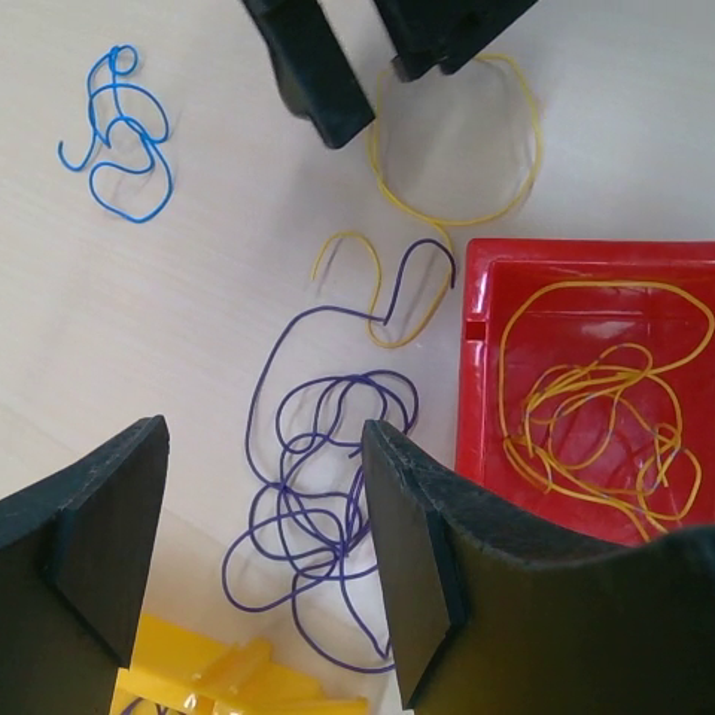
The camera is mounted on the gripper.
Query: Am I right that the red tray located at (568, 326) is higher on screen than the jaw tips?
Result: Yes
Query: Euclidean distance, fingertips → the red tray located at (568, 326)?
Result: Roughly 18.0 cm
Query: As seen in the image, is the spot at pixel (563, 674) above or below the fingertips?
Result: Below
